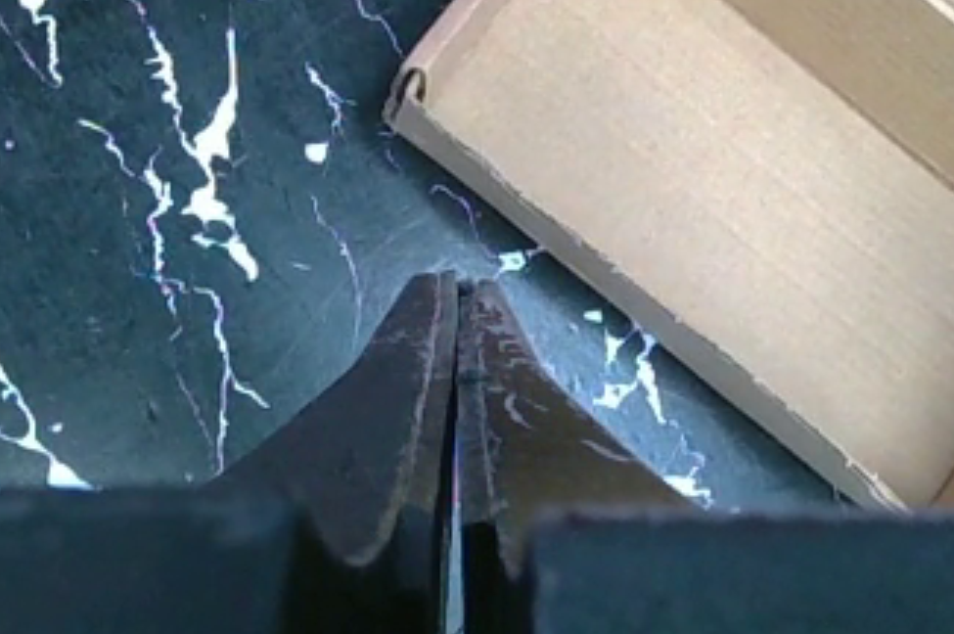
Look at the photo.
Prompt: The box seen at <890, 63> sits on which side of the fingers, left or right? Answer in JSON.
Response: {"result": "right"}

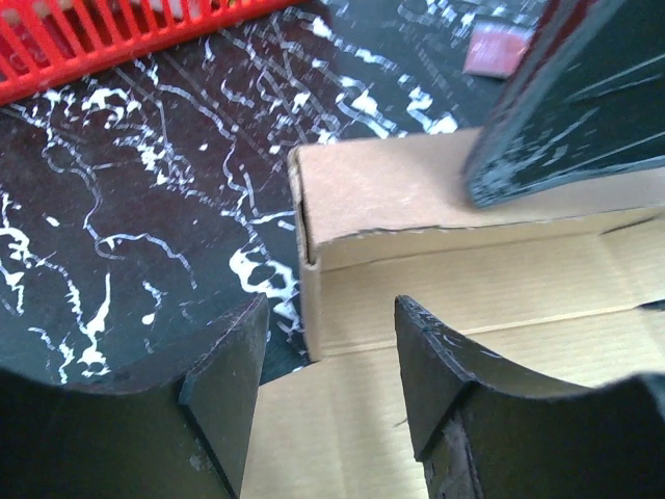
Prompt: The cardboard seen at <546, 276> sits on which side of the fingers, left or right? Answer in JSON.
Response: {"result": "right"}

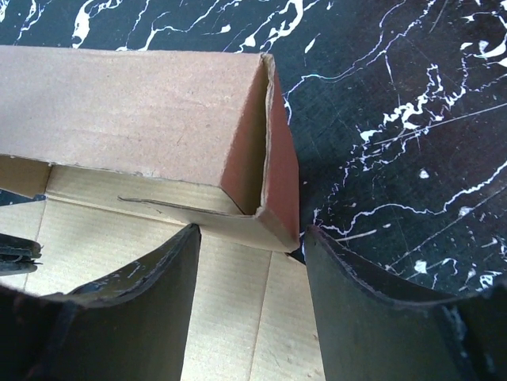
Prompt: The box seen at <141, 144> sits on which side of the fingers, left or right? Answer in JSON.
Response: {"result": "left"}

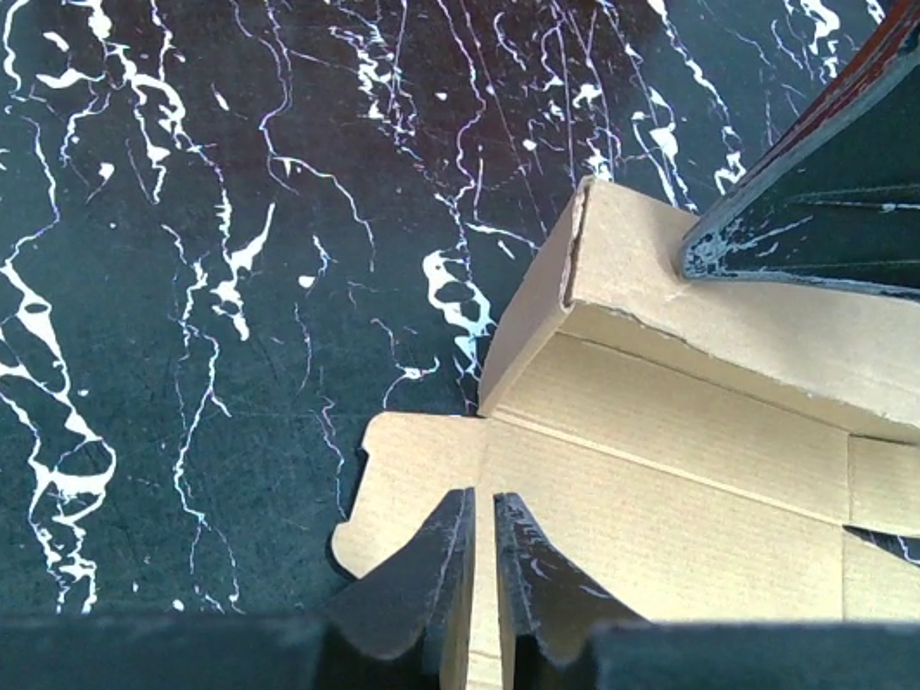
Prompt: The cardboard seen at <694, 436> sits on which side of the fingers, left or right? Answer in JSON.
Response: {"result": "right"}

